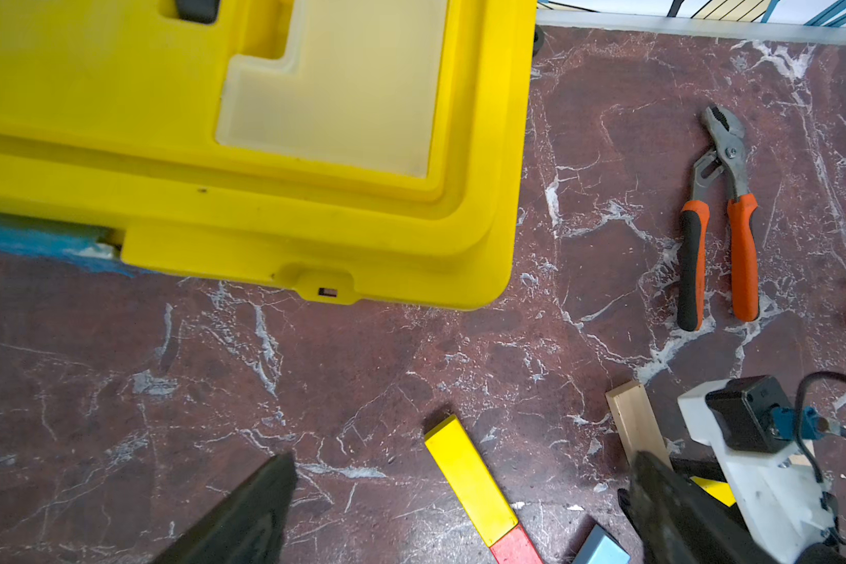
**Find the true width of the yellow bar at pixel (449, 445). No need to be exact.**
About 1 in

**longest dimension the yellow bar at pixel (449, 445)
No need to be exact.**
About 4 in

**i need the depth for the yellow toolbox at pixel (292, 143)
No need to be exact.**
About 4 in

